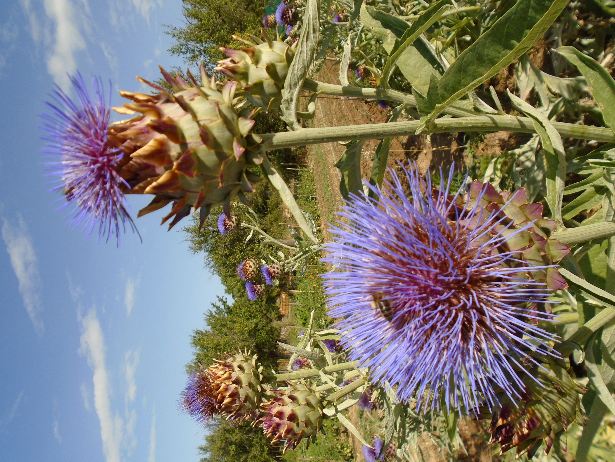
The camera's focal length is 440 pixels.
**Question:** What distance separates the serrated leaf at column 550, row 154 from the camera, in centimeters?
**Answer:** 26.4

**Question:** What distance separates the spiky purple floret at column 433, row 297 from the camera, in centimeters?
**Answer:** 26.0

**Question:** What distance separates point column 532, row 374 from the camera, in centimeters?
**Answer:** 29.4

**Question:** What distance separates the artichoke bud at column 187, row 146 from the camera, in centimeters?
**Answer:** 25.1

**Question:** What distance separates point column 431, row 223 from the camera, in centimeters?
**Answer:** 26.2

**Question:** What distance separates point column 505, row 244 from the camera, in centimeters?
**Answer:** 25.6

**Question:** Tell me how far it is between the spiky purple floret at column 433, row 297 and the serrated leaf at column 550, row 154. Measure in centimeters.
**Answer:** 11.2

**Question:** Determine the distance from point column 431, row 223 to the artichoke bud at column 187, row 146. Measure in centimeters.
**Answer:** 15.1

